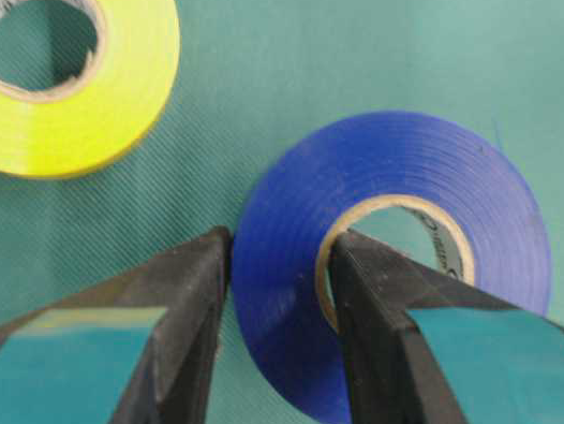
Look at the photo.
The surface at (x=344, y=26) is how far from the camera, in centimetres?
21.5 centimetres

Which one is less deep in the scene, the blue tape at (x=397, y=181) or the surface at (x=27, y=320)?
The surface at (x=27, y=320)

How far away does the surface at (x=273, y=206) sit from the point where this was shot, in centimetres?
14.3 centimetres

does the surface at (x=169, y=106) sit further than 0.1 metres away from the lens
Yes

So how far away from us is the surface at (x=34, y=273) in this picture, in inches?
7.6 inches

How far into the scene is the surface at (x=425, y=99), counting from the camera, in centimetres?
22.1 centimetres

